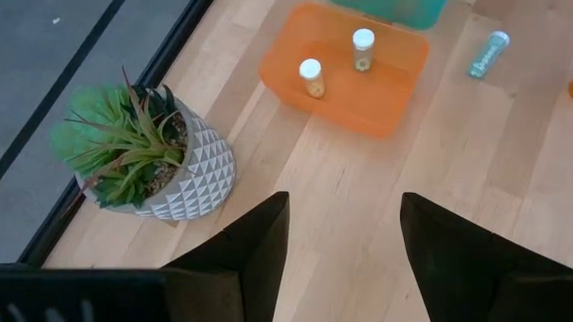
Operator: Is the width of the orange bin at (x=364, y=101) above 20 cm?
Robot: no
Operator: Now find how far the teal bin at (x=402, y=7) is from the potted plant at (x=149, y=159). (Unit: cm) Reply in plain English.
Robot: roughly 36.8 cm
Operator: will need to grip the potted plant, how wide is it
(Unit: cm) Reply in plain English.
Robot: Around 12.3 cm across.
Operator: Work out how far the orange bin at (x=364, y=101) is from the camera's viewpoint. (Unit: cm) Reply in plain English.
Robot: It's 44.2 cm away.
